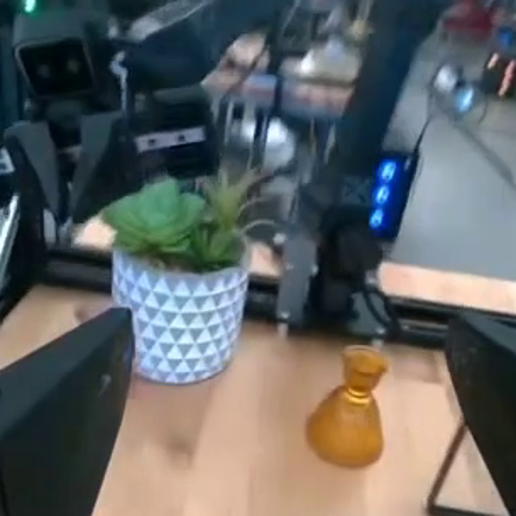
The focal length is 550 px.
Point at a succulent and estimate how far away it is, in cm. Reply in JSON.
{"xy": [173, 224], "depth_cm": 48.9}
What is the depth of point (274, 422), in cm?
49.7
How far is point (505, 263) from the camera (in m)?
2.656
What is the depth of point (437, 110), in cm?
507.7
